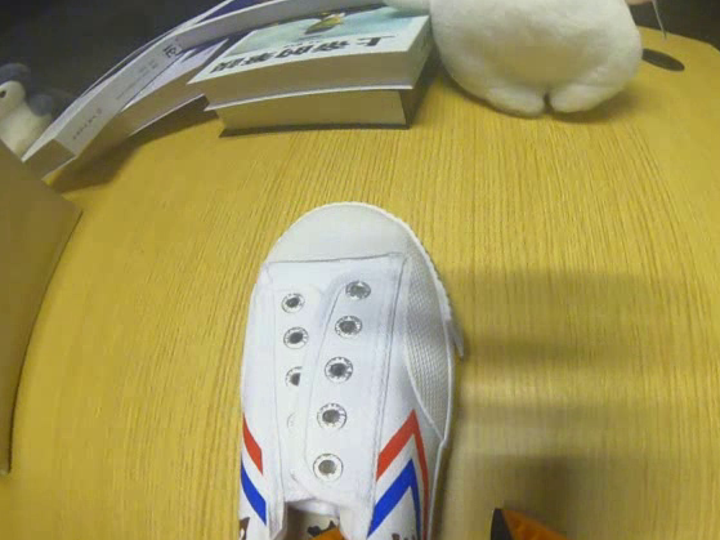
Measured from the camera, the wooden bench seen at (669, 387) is 15.3 cm away.
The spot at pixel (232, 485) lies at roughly 17.3 cm from the camera.
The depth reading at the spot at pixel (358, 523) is 10.3 cm.
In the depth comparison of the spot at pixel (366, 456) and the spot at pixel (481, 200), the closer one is the spot at pixel (366, 456).
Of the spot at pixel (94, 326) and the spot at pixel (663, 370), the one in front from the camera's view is the spot at pixel (663, 370).
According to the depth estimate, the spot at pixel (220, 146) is 33.9 cm from the camera.
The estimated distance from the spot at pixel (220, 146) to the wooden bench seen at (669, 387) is 37.3 cm.
